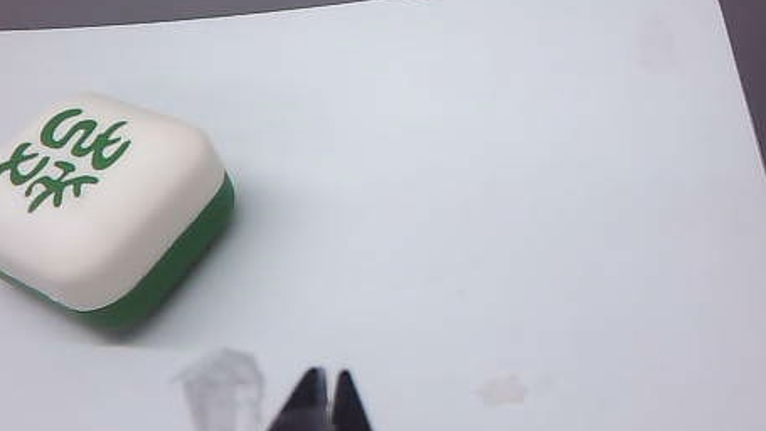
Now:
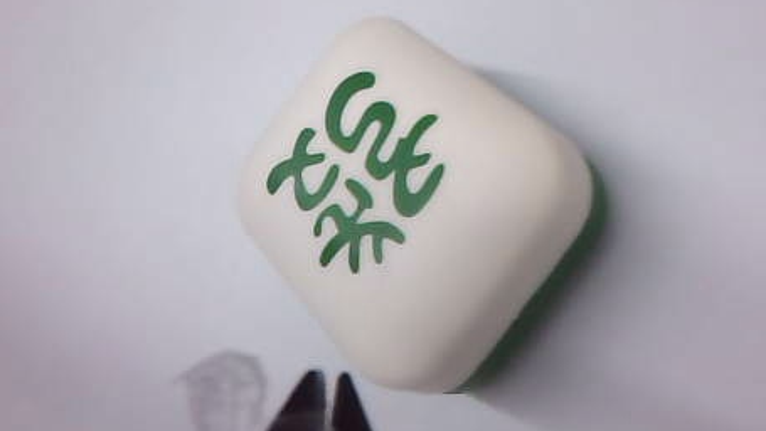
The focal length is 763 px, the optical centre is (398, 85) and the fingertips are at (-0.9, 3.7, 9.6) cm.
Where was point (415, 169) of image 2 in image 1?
[109, 146]
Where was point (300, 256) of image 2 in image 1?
[9, 215]
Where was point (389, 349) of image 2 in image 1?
[80, 238]
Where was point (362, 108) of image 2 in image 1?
[70, 125]
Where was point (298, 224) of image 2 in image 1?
[11, 195]
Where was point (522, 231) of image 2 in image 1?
[179, 172]
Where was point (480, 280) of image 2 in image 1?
[150, 199]
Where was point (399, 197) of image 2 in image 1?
[96, 161]
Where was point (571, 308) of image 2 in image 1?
[209, 272]
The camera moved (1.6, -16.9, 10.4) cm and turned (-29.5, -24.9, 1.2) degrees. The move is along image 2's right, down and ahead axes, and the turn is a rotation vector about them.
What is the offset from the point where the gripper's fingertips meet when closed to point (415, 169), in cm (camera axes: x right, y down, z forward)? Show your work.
Match in image 1: (109, 146)
Lens distortion: small
With the camera's turn undone = (109, 146) rotated by (29.5, 24.9, -1.2) degrees = (447, -264)
Shift in y = -264 − 169 = -433 px
Pixels from centre = -264 − 85 = -349 px
Depth = (focal length × move down − pixels from centre × move ahead) / shift = (763 × (-16.9) − (-349) × 10.4) / (-433) = (-12894.7 − (-3629.6)) / (-433) = -9265.1 / (-433) = 21.4 cm
Right of the camera = (x − centre x) × depth / focal length = (415 − 398) × 21.4 / 763 = 0.5 cm
Down from the camera = (y − centre y) × depth / focal length = (169 − 85) × 21.4 / 763 = 2.4 cm
From the fingertips = (right, down, depth) − fingertips = (0.5, 2.4, 21.4) − (-0.9, 3.7, 9.6) = (1.4, -1.3, 11.8) cm
Between the fingers? no
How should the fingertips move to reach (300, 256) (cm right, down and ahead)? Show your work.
Match in image 1: (9, 215)
Lens distortion: small
With the camera's turn undone = (9, 215) rotated by (29.5, 24.9, -1.2) degrees = (366, -184)
Shift in y = -184 − 256 = -440 px
Pixels from centre = -184 − 85 = -269 px
Depth = (focal length × move down − pixels from centre × move ahead) / shift = (763 × (-16.9) − (-269) × 10.4) / (-440) = (-12894.7 − (-2797.6)) / (-440) = -10097.1 / (-440) = 22.9 cm
Right of the camera = (x − centre x) × depth / focal length = (300 − 398) × 22.9 / 763 = -2.9 cm
Down from the camera = (y − centre y) × depth / focal length = (256 − 85) × 22.9 / 763 = 5.1 cm
From the fingertips = (right, down, depth) − fingertips = (-2.9, 5.1, 22.9) − (-0.9, 3.7, 9.6) = (-2.0, 1.4, 13.3) cm
Between the fingers? no
